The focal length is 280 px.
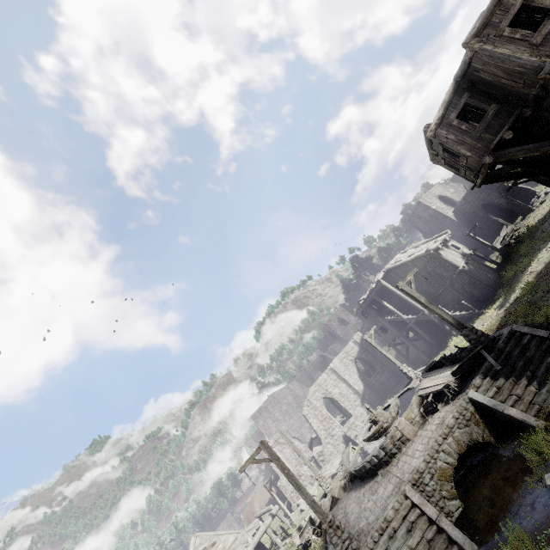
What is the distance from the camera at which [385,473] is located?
12.6 metres

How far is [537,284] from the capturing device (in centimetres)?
1870

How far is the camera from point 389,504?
9750 millimetres

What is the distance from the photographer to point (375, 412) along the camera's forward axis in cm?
1612

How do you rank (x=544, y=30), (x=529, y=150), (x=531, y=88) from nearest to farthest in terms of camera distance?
1. (x=544, y=30)
2. (x=531, y=88)
3. (x=529, y=150)

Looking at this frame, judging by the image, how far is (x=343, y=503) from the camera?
48.0 ft

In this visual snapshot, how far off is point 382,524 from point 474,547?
267 cm

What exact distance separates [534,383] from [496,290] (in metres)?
19.0

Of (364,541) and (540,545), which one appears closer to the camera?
(540,545)

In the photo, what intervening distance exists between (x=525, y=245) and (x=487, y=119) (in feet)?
61.3

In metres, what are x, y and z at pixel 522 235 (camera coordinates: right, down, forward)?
(24.24, -3.91, 26.89)

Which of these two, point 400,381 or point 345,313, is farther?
point 345,313

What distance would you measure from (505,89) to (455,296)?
2155 cm

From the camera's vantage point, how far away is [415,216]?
41.1 metres

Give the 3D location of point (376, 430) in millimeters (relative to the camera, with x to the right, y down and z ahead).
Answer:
(5393, 8214, 14562)

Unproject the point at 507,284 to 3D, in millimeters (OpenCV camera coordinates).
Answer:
(19825, 843, 23453)

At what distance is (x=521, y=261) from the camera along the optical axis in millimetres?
21734

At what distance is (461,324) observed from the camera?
13.0 metres

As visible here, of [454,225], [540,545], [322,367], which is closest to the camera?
[540,545]

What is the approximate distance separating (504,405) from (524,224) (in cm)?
2968

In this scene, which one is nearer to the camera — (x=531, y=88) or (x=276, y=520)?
(x=531, y=88)

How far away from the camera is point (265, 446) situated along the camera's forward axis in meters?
11.5

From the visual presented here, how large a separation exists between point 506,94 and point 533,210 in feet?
91.6
